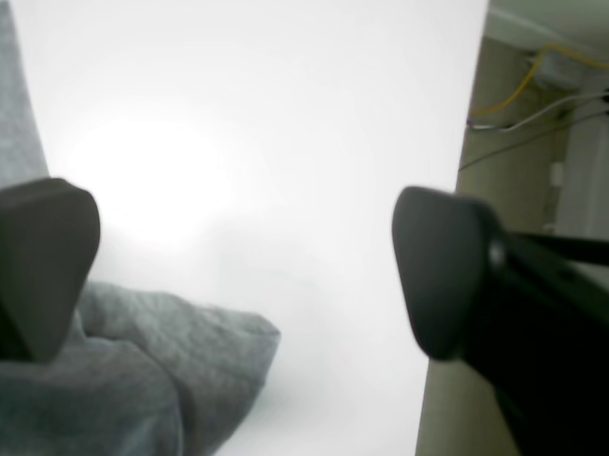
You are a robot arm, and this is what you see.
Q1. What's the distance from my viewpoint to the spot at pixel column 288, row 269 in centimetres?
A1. Around 25.2 centimeters.

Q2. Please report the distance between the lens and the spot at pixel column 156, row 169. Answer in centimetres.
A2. That's 21.2 centimeters.

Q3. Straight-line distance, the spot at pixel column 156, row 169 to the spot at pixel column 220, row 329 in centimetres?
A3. Roughly 9.3 centimeters.

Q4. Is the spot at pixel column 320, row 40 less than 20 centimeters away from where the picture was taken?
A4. No.

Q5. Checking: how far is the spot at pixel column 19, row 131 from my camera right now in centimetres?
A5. Somewhere near 17.6 centimeters.

